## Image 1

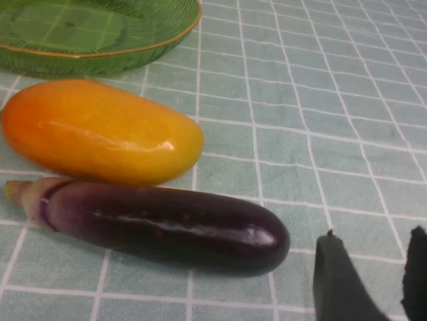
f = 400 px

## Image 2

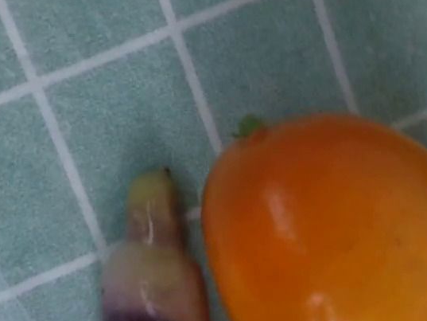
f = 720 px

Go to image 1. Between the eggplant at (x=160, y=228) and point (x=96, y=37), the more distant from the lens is point (x=96, y=37).
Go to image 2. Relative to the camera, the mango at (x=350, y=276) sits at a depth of 154 mm.
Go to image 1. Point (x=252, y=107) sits 359 mm from the camera.
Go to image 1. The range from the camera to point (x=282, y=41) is 464 mm.
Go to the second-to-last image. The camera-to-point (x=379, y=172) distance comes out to 321 mm.
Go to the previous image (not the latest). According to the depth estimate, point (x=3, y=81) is 322 mm from the camera.
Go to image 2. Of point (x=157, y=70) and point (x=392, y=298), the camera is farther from point (x=157, y=70).
